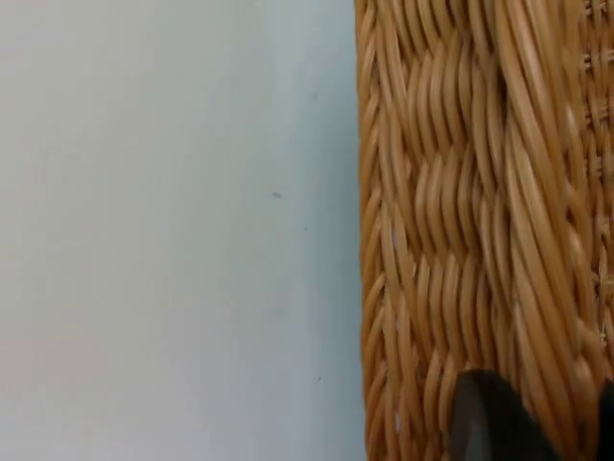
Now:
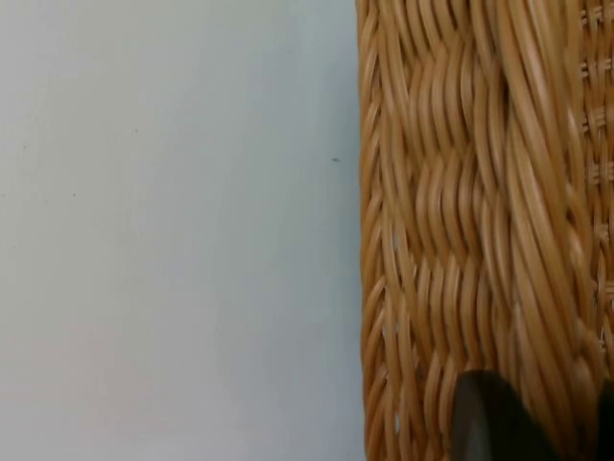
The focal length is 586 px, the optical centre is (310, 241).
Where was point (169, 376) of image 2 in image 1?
[48, 406]
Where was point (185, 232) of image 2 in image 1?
[93, 247]
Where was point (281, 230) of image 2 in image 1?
[205, 259]
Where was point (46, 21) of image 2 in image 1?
out of view
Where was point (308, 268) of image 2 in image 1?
[231, 303]
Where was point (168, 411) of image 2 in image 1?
[41, 445]
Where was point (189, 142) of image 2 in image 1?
[113, 151]
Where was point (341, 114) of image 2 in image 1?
[287, 148]
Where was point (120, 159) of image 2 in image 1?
[28, 158]
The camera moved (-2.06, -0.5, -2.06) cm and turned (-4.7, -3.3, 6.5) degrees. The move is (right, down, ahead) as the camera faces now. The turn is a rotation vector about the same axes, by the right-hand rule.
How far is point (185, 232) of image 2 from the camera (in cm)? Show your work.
Match in image 1: (93, 247)
Lens distortion: small
Corrected for the turn = (93, 247) rotated by (4.7, 3.3, -6.5) degrees = (130, 222)
Disparity in x = 130 - 185 = -55 px
Pixels from centre = 130 - 310 = -180 px
Depth = (focal length * move right - pixels from centre * move ahead) / disparity = (586 * (-2.06) - (-180) * (-2.06)) / (-55) = (-1207.16 - 370.8) / (-55) = -1577.96 / (-55) = 28.7 cm
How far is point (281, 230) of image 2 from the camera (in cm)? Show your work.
Match in image 1: (205, 259)
Lens distortion: small
Corrected for the turn = (205, 259) rotated by (4.7, 3.3, -6.5) degrees = (239, 221)
Disparity in x = 239 - 281 = -42 px
Pixels from centre = 239 - 310 = -71 px
Depth = (focal length * move right - pixels from centre * move ahead) / disparity = (586 * (-2.06) - (-71) * (-2.06)) / (-42) = (-1207.16 - 146.26) / (-42) = -1353.42 / (-42) = 32.2 cm
